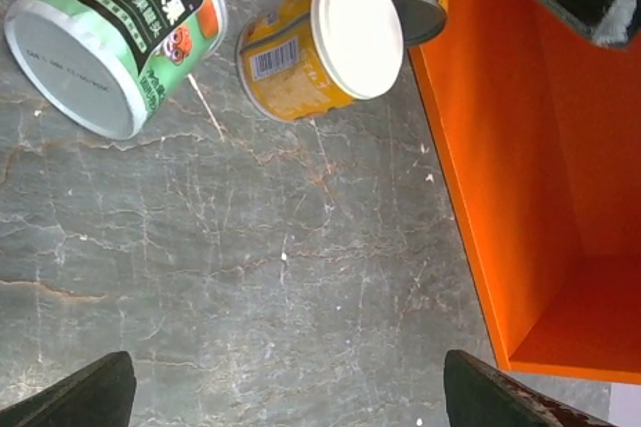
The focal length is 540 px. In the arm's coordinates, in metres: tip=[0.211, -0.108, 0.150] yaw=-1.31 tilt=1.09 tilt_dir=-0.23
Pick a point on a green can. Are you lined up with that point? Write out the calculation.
Green can: pixel (107, 36)
Spot straight below the gripper: (84, 339)
Offset right in the picture ~ -0.017 m (as if seen from straight overhead; perspective puts the point's pixel right of the landing spot)
Offset up in the picture ~ 0.115 m
Picture right, in the arm's axes = (cos(yaw), sin(yaw)) = (cos(-1.31), sin(-1.31)) = (0.258, -0.966)
Picture up, in the arm's axes = (-sin(yaw), cos(yaw)) = (0.966, 0.258)
Move = offset right * picture right + offset up * picture up = -0.017 * (0.258, -0.966) + 0.115 * (0.966, 0.258) = (0.107, 0.046) m
Goal = tip + move = (0.211, -0.108) + (0.107, 0.046) = (0.318, -0.062) m
Distance to move = sqrt(0.107**2 + 0.046**2) = 0.116 m
Lined up (within 0.02 m)? 0.116 >= 0.02, so no
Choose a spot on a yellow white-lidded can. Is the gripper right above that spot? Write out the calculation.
Yellow white-lidded can: pixel (323, 51)
Spot straight below the gripper: (84, 339)
Offset right in the picture ~ 0.094 m
Offset up in the picture ~ 0.143 m
Picture right, in the arm's axes = (cos(yaw), sin(yaw)) = (cos(-1.31), sin(-1.31)) = (0.258, -0.966)
Picture up, in the arm's axes = (-sin(yaw), cos(yaw)) = (0.966, 0.258)
Move = offset right * picture right + offset up * picture up = 0.094 * (0.258, -0.966) + 0.143 * (0.966, 0.258) = (0.162, -0.054) m
Goal = tip + move = (0.211, -0.108) + (0.162, -0.054) = (0.373, -0.162) m
Distance to move = sqrt(0.162**2 + (-0.054)**2) = 0.171 m
Lined up (within 0.02 m)? 0.171 >= 0.02, so no
